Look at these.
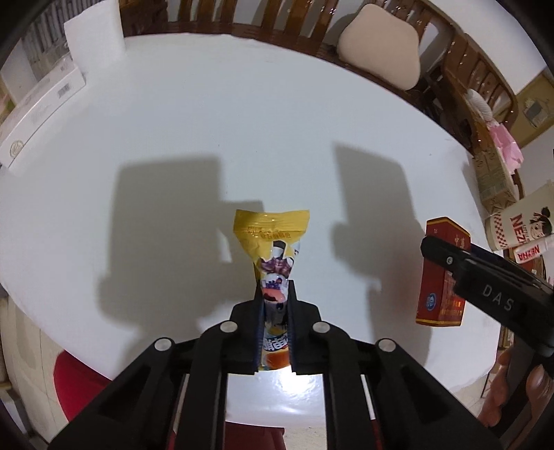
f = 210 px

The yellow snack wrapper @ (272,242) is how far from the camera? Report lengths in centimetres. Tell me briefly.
10.0 cm or so.

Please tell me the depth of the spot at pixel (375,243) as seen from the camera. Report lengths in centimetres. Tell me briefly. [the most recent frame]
18.4 cm.

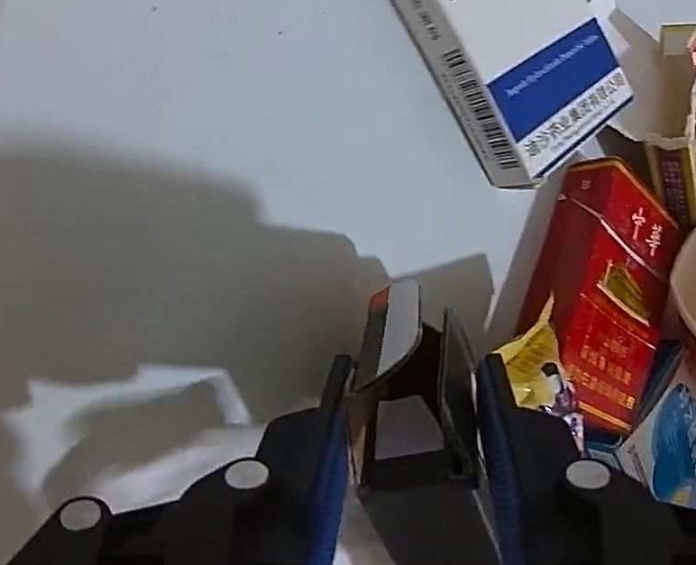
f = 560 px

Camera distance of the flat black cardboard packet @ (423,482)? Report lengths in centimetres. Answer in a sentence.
I'd say 9.8 cm.

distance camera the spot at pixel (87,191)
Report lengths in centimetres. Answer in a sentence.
The depth is 11.6 cm.

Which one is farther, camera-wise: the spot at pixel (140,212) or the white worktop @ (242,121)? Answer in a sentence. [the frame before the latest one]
The more distant is the white worktop @ (242,121).

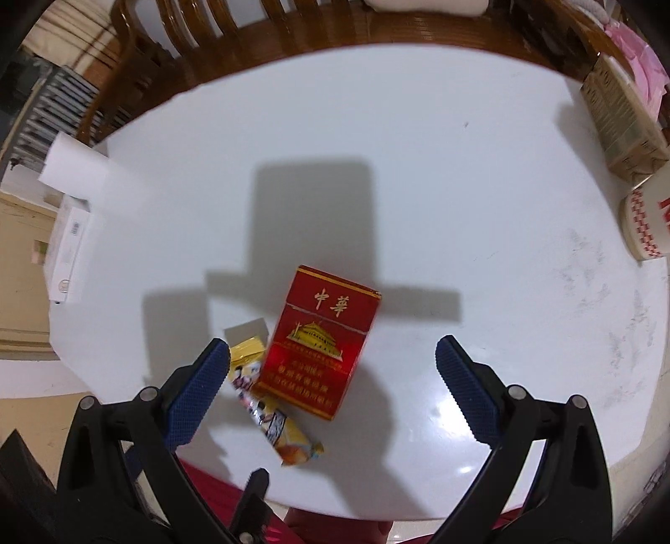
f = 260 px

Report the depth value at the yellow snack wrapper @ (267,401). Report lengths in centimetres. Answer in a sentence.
It's about 15.1 cm away.

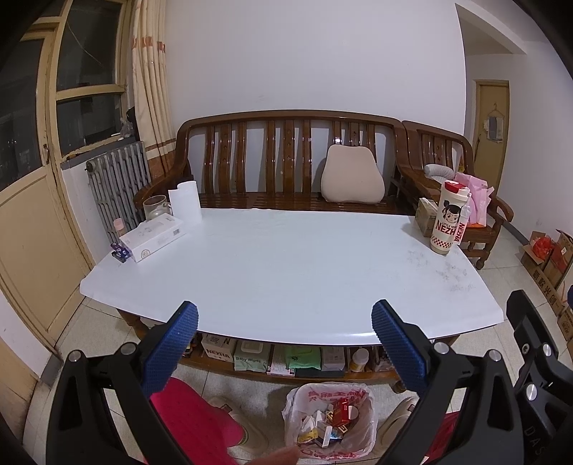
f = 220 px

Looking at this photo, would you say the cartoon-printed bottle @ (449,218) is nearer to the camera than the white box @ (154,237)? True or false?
true

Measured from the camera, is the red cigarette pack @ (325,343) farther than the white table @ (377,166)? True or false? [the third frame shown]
false

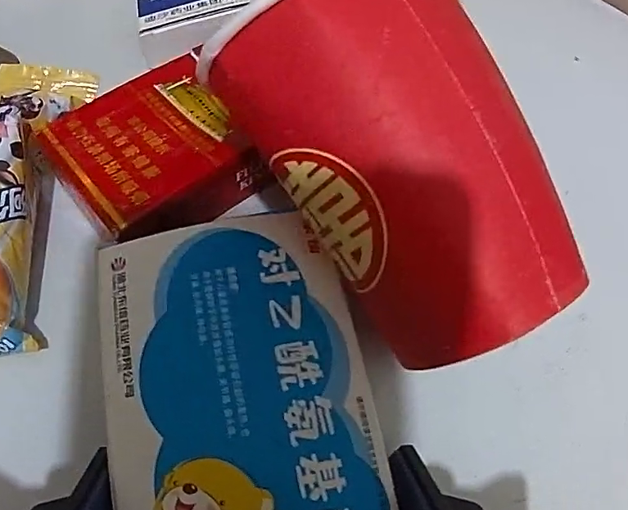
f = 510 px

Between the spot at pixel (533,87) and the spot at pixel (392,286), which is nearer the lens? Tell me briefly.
the spot at pixel (392,286)

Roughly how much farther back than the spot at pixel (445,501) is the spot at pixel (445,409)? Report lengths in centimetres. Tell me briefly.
About 4.2 cm.

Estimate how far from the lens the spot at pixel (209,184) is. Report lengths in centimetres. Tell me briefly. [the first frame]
Around 16.6 cm.

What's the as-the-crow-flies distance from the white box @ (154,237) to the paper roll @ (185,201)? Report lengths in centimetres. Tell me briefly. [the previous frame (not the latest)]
Approximately 15.2 cm.

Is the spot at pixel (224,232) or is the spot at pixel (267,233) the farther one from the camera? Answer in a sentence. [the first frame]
The spot at pixel (224,232) sits farther back.

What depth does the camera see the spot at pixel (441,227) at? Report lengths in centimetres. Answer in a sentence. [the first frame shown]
The camera is 14.7 cm from the spot at pixel (441,227).

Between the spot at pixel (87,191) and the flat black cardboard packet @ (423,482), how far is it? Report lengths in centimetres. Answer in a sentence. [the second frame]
The distance is about 9.5 cm.

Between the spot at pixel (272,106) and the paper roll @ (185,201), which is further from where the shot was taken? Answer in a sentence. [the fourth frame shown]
My answer is the spot at pixel (272,106).

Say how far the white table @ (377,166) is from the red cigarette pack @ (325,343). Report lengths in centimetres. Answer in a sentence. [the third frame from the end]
It's about 13.4 cm.

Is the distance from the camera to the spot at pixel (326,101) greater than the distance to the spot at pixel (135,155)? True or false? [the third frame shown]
false

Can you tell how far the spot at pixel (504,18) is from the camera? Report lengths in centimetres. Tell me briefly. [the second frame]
14.5 cm, roughly.

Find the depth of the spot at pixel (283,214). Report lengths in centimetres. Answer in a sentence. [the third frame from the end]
It's roughly 19.7 cm from the lens.

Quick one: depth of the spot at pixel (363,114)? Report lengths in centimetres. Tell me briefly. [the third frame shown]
19.6 cm, roughly.

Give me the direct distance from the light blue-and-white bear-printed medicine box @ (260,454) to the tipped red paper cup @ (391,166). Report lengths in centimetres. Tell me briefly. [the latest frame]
~6.2 cm

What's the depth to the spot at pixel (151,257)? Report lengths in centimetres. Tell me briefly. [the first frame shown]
Approximately 14.1 cm.

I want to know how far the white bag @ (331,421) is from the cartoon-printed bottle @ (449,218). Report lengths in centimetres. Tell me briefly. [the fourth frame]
Roughly 65.8 cm.

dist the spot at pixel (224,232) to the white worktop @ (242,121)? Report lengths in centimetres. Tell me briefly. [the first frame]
Best guess: 11.6 cm.

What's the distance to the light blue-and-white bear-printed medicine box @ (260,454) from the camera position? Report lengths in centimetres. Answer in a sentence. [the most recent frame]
The camera is 9.5 cm from the light blue-and-white bear-printed medicine box @ (260,454).

